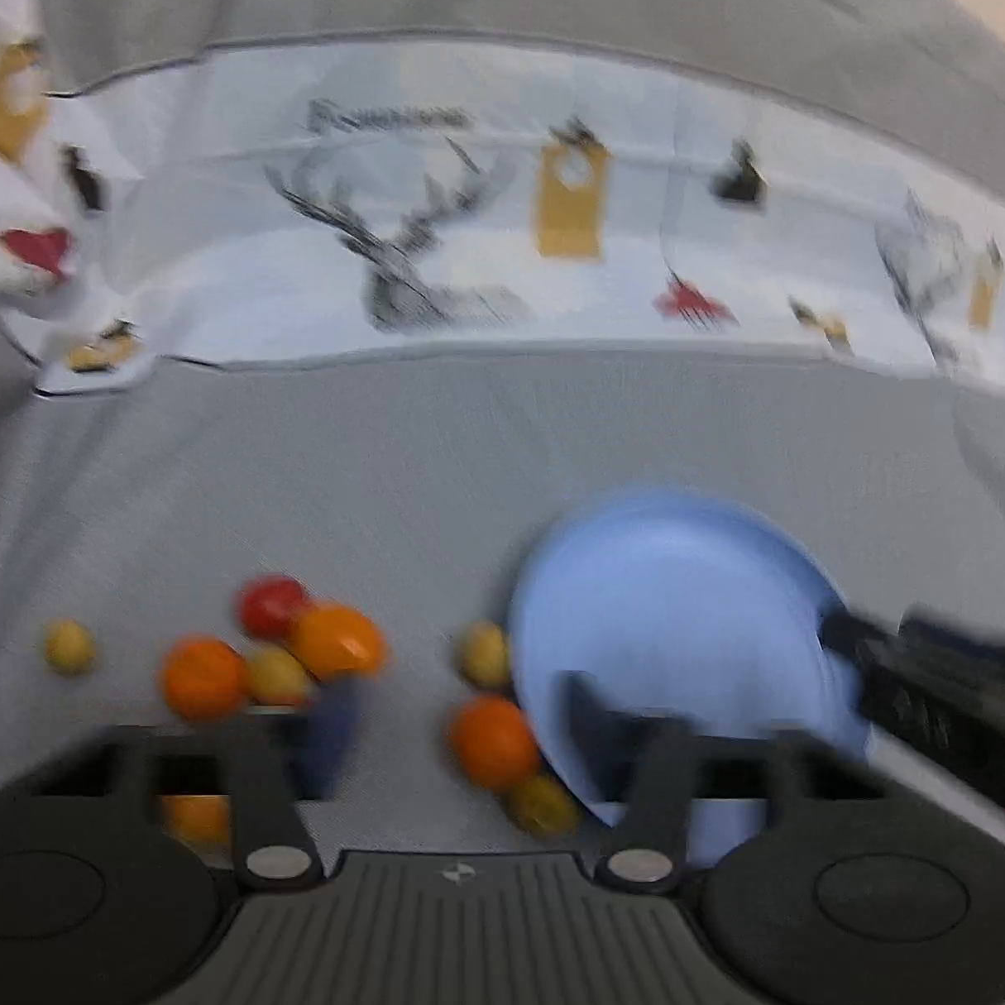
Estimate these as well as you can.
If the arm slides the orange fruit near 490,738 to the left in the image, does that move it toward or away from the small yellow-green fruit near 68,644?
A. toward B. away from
A.
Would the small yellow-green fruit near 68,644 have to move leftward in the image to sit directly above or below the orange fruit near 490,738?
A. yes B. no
B.
